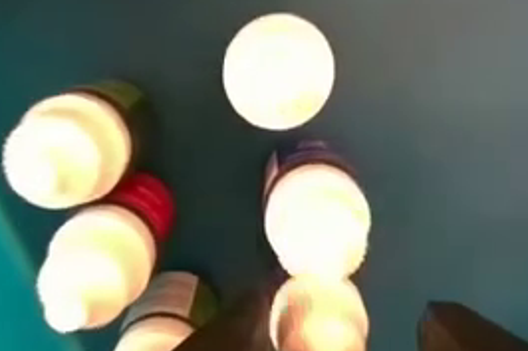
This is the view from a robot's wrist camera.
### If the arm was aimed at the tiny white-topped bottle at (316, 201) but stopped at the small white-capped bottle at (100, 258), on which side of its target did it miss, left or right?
Left

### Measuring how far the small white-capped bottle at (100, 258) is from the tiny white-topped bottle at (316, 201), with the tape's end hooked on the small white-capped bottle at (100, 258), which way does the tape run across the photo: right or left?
Right

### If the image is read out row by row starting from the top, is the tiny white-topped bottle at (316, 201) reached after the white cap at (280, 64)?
Yes

